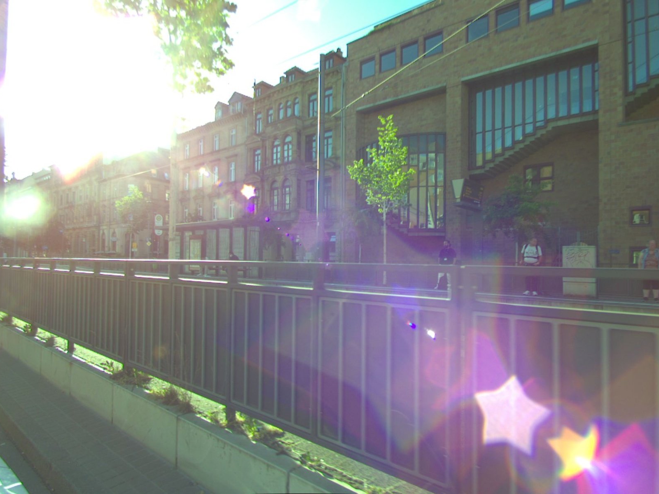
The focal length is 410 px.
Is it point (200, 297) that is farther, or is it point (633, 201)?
point (633, 201)

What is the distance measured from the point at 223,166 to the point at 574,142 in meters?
31.6

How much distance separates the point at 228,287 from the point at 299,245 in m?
18.8

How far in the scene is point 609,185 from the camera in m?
22.4

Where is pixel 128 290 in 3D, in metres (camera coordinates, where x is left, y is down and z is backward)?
(7.44, 1.56, -14.79)

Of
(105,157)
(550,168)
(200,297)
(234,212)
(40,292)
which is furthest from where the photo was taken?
(105,157)

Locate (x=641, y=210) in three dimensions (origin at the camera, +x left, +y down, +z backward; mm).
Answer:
(-17025, -1973, -23587)

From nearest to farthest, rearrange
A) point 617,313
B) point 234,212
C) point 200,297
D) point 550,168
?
point 617,313 → point 200,297 → point 550,168 → point 234,212

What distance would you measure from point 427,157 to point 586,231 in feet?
34.6

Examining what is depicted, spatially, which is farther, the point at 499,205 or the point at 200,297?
the point at 499,205

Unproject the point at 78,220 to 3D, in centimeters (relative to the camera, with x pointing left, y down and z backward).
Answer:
(4461, -467, -7043)

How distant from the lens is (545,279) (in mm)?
12573

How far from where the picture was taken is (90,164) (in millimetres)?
66777

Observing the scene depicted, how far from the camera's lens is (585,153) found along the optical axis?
86.0ft

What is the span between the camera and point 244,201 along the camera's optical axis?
4126 centimetres

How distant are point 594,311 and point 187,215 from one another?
37.2 m

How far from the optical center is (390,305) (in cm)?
1150

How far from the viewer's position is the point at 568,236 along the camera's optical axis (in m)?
26.7

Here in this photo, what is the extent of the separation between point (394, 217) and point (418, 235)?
2.13m

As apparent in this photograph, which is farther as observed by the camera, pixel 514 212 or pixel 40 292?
pixel 514 212

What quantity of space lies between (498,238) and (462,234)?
2138 millimetres

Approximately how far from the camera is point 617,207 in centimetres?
2218

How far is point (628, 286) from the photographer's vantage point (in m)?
11.4
